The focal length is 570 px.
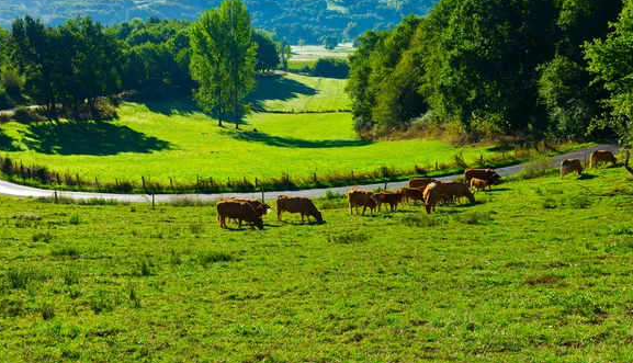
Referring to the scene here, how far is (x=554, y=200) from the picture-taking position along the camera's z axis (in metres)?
33.5

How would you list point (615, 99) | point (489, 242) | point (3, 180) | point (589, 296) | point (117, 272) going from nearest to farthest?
1. point (589, 296)
2. point (117, 272)
3. point (489, 242)
4. point (615, 99)
5. point (3, 180)

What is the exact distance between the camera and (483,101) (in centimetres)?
6418

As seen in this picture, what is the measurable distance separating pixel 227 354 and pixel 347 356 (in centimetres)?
279

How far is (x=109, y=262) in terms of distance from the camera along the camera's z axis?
72.6ft

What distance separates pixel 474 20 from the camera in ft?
211

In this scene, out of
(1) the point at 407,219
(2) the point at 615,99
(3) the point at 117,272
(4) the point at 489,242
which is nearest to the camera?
(3) the point at 117,272

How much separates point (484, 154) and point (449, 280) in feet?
143

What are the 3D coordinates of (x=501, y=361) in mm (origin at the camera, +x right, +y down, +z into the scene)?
(4117, 3996, 12673)

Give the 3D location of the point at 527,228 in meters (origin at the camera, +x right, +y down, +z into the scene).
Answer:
(10.08, 2.26, 27.32)

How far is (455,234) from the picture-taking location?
26844mm

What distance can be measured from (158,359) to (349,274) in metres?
8.84

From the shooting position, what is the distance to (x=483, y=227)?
92.1 feet

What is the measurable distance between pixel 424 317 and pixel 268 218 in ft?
66.7

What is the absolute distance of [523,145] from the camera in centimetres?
5833

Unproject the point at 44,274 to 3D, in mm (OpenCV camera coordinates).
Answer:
(-9374, 3213, 19549)

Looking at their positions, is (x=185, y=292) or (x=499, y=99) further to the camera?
(x=499, y=99)

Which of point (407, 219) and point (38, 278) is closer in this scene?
point (38, 278)

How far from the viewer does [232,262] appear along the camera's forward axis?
73.9 ft

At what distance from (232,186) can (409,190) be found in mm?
18312

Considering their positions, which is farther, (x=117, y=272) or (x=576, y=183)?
(x=576, y=183)

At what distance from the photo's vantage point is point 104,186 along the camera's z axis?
166ft

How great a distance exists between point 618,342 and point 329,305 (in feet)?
24.6
